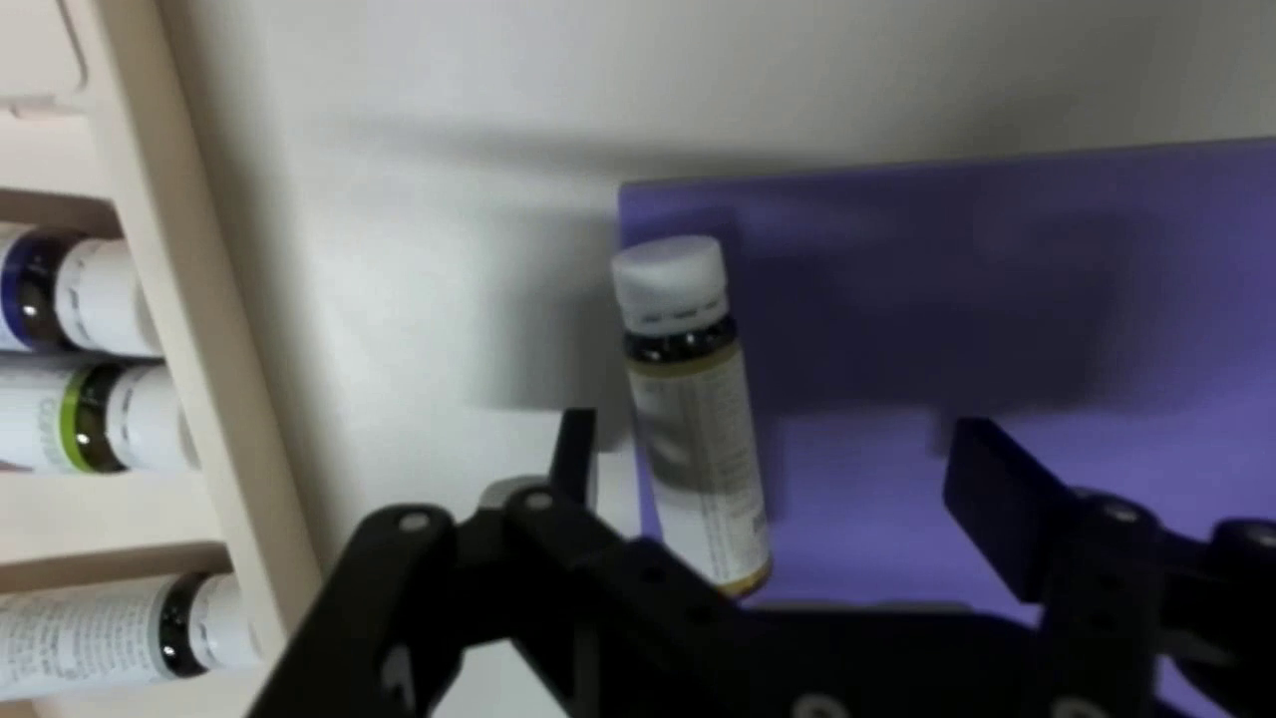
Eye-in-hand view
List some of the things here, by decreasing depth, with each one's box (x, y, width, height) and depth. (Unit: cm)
- purple mat: [620, 143, 656, 475]; 16.6 cm
- small bottle with white cap: [0, 573, 260, 128]; 16.2 cm
- small bottle with white cap: [0, 355, 198, 118]; 14.0 cm
- small bottle with white cap: [612, 235, 159, 361]; 13.9 cm
- small bottle with white cap: [0, 222, 162, 136]; 13.2 cm
- white tray: [0, 0, 320, 718]; 12.1 cm

